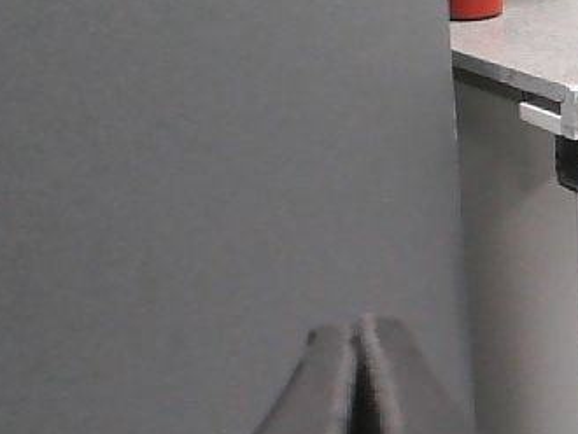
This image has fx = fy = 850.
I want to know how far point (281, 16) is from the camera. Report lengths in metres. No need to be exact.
It's 0.50 metres away.
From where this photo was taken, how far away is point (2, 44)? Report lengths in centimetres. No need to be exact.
That's 41 centimetres.
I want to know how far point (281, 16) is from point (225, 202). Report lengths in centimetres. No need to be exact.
Straight line: 12 centimetres.
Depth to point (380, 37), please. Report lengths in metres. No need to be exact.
I'd say 0.55 metres.
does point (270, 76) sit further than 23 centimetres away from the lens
yes
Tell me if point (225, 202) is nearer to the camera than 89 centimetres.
yes
